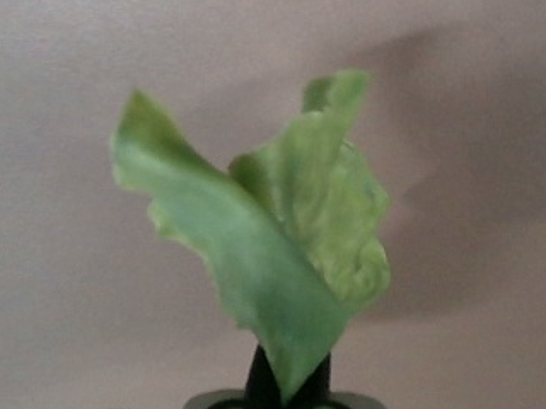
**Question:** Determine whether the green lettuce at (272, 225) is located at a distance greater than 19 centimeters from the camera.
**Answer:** no

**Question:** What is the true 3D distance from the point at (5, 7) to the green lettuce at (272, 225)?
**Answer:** about 14.9 centimeters

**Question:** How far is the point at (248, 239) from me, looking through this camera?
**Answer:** about 13.3 centimeters

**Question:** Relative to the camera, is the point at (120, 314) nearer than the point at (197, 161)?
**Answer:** no

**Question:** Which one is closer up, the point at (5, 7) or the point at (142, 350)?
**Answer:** the point at (5, 7)

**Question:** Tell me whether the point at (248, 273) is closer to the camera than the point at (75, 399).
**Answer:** yes

